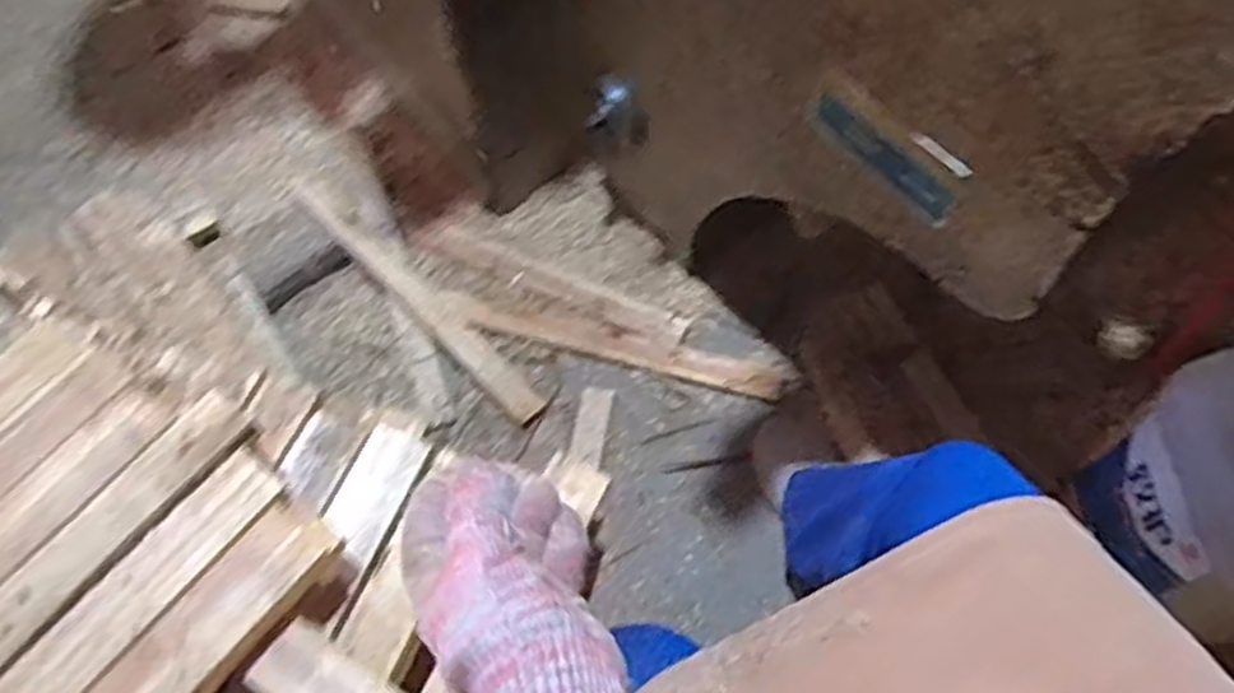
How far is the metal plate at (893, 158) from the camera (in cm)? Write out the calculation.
Edges: (817, 100), (948, 212)
True size ≈ 14.4 cm
Apparent size = sqrt((948 - 817)^2 + (212 - 100)^2) = 172 px
Focal length ≈ 920 px
Depth = focal length * true size / apparent size = 920 * 14.4 / 172 = 77.0 cm
